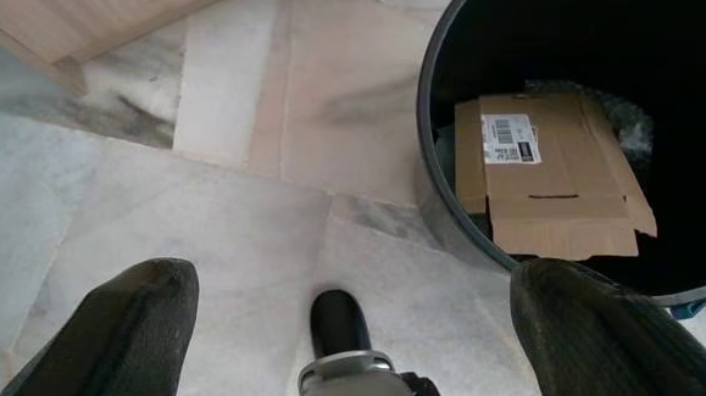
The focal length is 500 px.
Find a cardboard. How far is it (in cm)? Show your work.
Position in the image: (554, 173)
Opposite edges: (456, 181), (633, 173)
Span in pixels = sqrt((633 - 456)^2 + (181 - 173)^2) = 177 px
Physical span: about 15.4 cm
Distance = focal length * physical span / span in pixels = 500 * 15.4 / 177 = 43.5 cm
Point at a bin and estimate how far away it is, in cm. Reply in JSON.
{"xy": [428, 132], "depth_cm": 36.5}
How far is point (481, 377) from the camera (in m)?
0.615
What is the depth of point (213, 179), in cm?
66.6
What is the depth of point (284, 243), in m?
0.651
